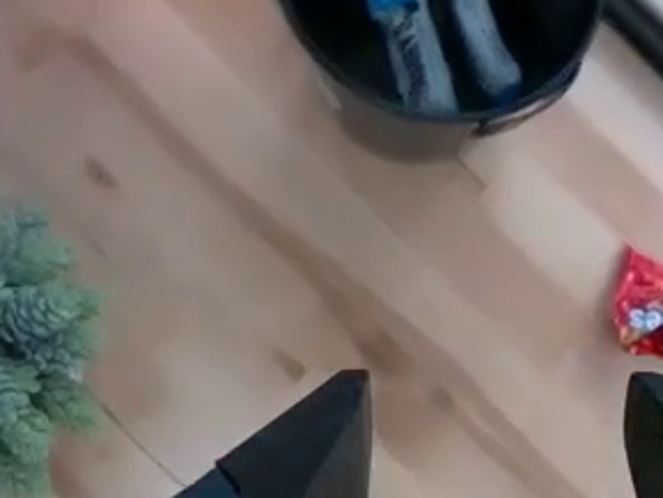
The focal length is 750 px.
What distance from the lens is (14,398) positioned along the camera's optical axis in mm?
292

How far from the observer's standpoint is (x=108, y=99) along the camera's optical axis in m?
0.436

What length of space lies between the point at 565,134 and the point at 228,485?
398 millimetres

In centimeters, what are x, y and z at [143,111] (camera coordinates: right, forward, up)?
(-10.1, 43.5, 7.5)

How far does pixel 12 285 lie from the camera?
1.035 feet

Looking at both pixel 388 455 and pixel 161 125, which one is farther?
pixel 161 125

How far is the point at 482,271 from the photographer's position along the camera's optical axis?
0.415 meters

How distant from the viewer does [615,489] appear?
1.281 feet

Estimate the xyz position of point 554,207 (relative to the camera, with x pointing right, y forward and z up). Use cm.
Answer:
(12.9, 42.2, 2.4)

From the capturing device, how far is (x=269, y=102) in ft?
1.427

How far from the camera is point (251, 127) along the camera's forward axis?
1.419 ft

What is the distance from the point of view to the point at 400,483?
394mm

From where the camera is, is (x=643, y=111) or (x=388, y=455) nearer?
(x=388, y=455)

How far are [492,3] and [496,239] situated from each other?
0.134 m

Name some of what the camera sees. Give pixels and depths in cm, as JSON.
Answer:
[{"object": "black basket", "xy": [439, 5], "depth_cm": 42.7}]

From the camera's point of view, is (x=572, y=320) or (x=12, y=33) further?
(x=12, y=33)

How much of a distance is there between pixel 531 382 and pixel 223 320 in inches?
6.73

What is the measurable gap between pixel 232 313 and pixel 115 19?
178 mm
